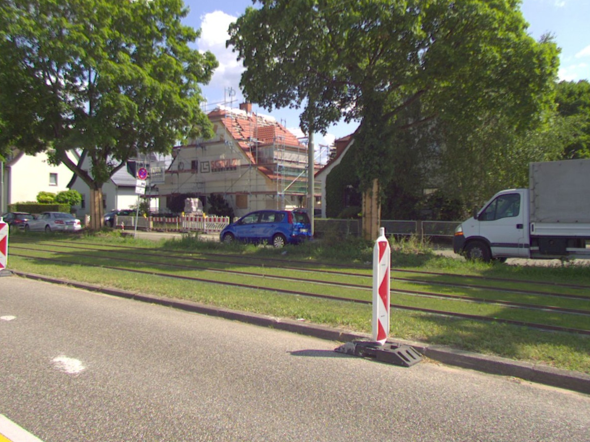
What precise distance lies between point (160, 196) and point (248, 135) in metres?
10.1

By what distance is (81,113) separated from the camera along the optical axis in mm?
28028

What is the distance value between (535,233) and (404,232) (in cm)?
1100

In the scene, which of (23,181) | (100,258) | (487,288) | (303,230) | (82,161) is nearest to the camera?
(487,288)

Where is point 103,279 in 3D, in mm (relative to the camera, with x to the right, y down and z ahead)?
(-3996, 1200, 10242)

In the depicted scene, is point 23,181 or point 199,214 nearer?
point 199,214

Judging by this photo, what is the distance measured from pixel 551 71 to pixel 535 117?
4.10 feet

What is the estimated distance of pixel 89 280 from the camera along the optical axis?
9942mm

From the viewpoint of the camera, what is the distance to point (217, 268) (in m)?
13.2

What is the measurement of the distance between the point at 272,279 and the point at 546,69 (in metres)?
9.20

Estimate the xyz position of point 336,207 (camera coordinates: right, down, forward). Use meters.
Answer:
(2.66, -0.89, 33.27)

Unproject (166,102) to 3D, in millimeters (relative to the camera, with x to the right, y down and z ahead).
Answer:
(-6725, -6005, 25580)

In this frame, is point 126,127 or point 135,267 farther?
point 126,127

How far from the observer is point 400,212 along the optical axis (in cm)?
2525

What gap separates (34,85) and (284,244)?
50.4 feet

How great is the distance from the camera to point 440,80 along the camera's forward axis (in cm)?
1718

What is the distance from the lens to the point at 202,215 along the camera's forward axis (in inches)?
1447

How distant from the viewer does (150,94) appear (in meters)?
22.9

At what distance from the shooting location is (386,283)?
424 inches

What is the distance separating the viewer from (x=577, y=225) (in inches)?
520

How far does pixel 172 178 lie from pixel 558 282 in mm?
36419

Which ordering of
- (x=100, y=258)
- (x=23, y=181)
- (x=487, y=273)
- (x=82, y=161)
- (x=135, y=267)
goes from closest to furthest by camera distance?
1. (x=487, y=273)
2. (x=135, y=267)
3. (x=100, y=258)
4. (x=82, y=161)
5. (x=23, y=181)

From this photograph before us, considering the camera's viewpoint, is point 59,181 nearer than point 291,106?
No
